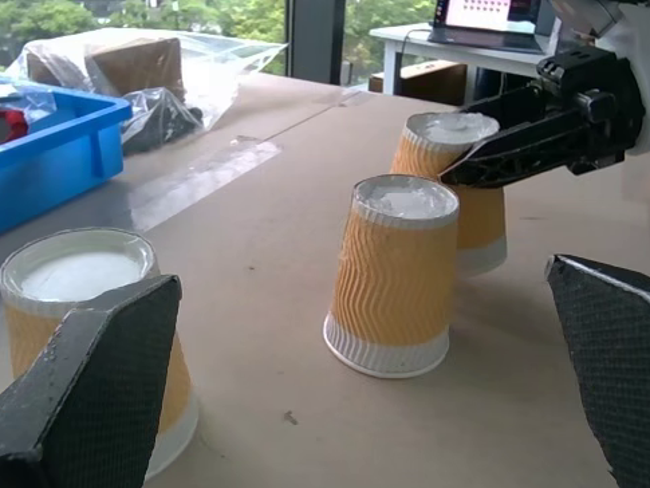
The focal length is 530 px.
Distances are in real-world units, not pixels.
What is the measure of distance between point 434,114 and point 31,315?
0.233 metres

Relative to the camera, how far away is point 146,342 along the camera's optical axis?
8.3 cm

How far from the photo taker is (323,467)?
213 millimetres

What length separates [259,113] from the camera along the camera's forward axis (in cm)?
66.0

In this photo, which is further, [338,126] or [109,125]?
[338,126]

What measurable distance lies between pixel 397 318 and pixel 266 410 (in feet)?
0.247

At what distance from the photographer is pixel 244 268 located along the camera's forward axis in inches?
13.57

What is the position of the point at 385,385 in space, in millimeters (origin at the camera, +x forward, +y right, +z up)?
(258, 30, -69)

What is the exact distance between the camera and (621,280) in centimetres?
8.0

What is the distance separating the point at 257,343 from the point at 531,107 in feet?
0.681

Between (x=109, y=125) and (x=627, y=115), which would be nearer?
(x=627, y=115)

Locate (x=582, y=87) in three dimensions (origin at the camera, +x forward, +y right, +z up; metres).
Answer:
(0.258, 0.124, 0.075)

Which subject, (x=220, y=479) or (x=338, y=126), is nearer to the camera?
(x=220, y=479)

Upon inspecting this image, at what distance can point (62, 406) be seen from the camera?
6.0 centimetres

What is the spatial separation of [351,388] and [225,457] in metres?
0.070

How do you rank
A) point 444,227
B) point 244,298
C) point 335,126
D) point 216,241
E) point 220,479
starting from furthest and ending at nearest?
1. point 335,126
2. point 216,241
3. point 244,298
4. point 444,227
5. point 220,479

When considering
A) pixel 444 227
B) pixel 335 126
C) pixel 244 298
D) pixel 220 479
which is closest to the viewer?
pixel 220 479

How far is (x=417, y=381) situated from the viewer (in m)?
0.260

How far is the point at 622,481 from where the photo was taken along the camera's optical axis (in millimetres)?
78

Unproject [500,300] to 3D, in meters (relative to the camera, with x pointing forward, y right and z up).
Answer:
(0.323, 0.107, -0.035)

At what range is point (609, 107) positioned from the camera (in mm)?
250

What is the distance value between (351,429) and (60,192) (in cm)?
30.0

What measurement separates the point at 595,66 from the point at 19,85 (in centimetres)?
41.7
